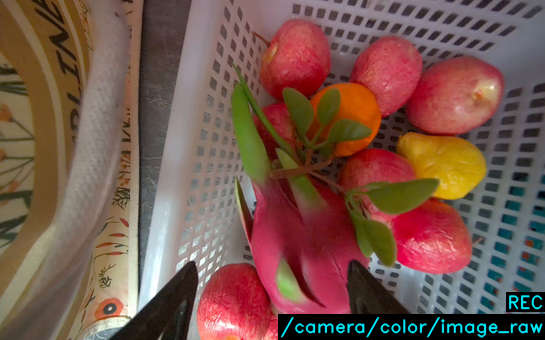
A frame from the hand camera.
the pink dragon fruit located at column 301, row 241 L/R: right
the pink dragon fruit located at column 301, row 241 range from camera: 11.8 cm
